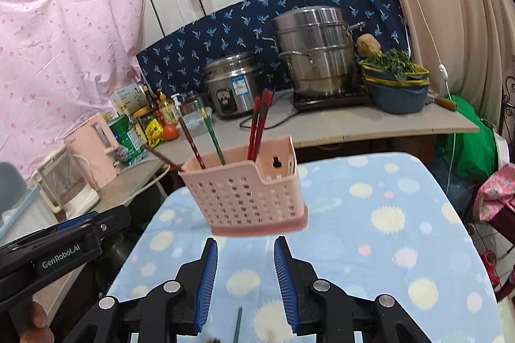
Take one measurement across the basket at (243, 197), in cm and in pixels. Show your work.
Physical span ≈ 15.7 cm
Edges: (234, 147), (251, 235)
Apparent span = √((251 - 234)² + (235 - 147)²) = 90 px
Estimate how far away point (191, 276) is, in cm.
8.7
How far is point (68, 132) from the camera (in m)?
0.673
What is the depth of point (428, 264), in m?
0.215
